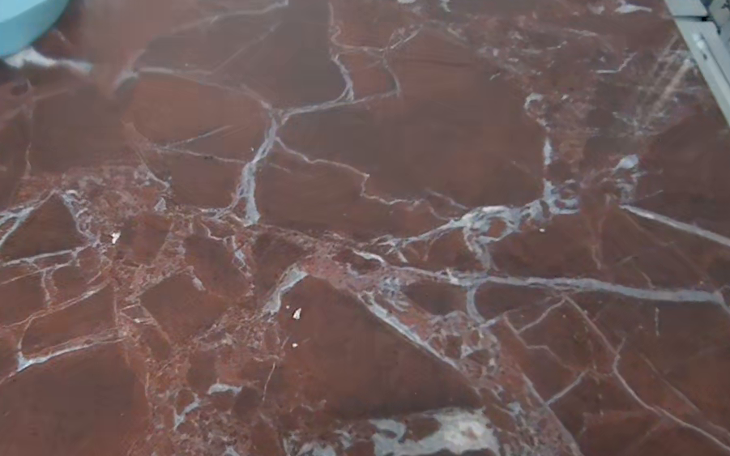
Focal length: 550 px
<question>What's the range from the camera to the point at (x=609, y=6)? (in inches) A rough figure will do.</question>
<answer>Seen from the camera, the point at (x=609, y=6) lies at a depth of 17in.</answer>
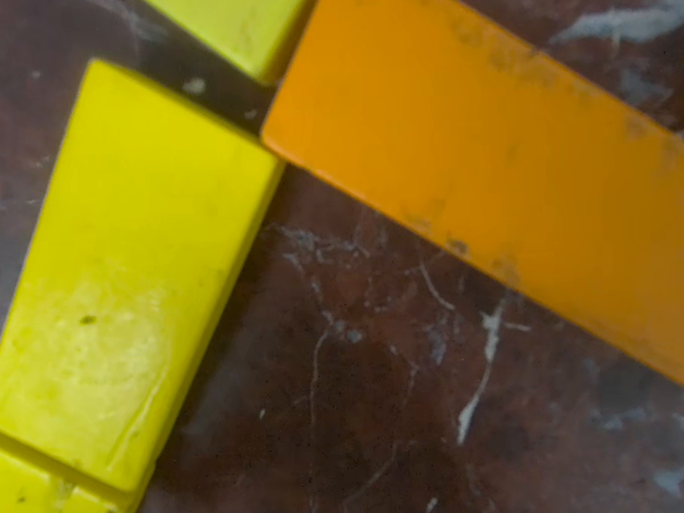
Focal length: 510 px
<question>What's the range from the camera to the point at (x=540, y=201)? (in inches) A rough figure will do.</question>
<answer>Seen from the camera, the point at (x=540, y=201) lies at a depth of 3in.</answer>
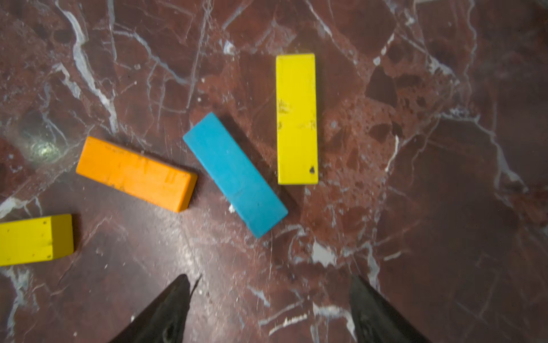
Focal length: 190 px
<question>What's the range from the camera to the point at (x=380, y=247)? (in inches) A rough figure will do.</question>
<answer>Seen from the camera, the point at (x=380, y=247) lies at a depth of 6in.</answer>
